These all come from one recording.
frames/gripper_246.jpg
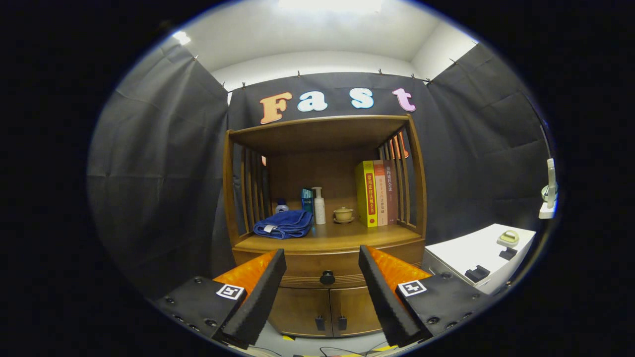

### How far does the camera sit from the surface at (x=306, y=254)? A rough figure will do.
About 41 cm.

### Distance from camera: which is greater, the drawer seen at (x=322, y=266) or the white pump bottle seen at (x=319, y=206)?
The white pump bottle.

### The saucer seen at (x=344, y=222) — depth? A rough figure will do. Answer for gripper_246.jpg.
About 72 cm.

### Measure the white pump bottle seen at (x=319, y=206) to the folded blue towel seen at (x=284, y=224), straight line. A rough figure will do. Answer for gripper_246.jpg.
About 25 cm.

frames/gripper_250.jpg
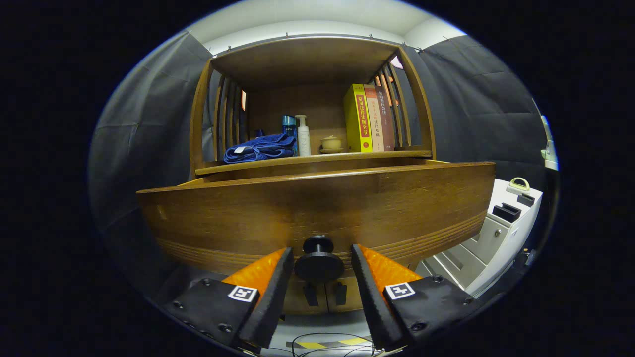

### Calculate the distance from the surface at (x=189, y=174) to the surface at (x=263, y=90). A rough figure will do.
About 71 cm.

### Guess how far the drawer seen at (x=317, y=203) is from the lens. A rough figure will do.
About 13 cm.

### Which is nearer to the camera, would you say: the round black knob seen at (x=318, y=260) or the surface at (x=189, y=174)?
The round black knob seen at (x=318, y=260).

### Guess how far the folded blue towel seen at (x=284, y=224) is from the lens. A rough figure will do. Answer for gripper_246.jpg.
About 56 cm.

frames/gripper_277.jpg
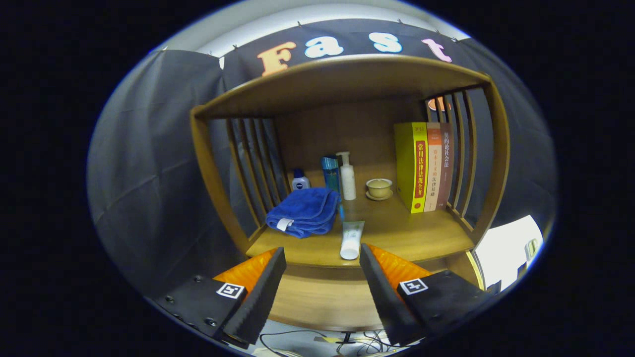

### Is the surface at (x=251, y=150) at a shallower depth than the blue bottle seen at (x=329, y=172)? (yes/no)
Yes.

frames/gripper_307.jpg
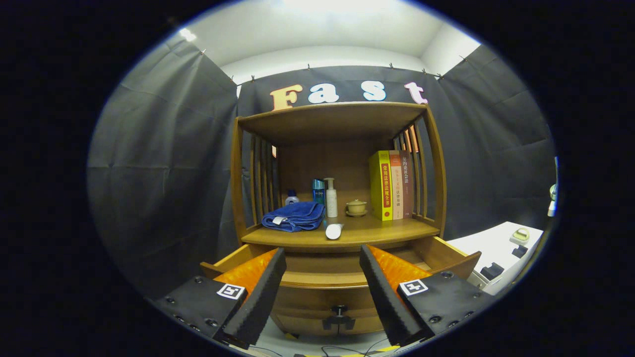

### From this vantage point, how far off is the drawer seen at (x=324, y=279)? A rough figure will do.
About 34 cm.

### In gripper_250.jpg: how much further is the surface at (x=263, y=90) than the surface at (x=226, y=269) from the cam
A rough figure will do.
About 47 cm.

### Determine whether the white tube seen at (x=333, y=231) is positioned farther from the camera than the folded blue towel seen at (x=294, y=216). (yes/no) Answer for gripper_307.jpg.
No.

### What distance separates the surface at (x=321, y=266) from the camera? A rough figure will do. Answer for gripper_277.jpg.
About 30 cm.

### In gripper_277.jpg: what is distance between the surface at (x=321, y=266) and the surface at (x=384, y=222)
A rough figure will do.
About 22 cm.

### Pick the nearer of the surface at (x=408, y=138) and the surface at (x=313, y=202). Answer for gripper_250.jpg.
The surface at (x=313, y=202).

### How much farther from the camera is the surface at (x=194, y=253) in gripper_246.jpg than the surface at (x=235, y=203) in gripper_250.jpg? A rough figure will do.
54 cm.

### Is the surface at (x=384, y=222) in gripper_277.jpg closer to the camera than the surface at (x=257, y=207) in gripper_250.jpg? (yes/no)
No.

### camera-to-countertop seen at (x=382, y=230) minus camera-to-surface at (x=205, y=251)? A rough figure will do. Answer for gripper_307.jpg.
About -27 cm.

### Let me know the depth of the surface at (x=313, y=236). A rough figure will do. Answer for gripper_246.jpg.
About 57 cm.

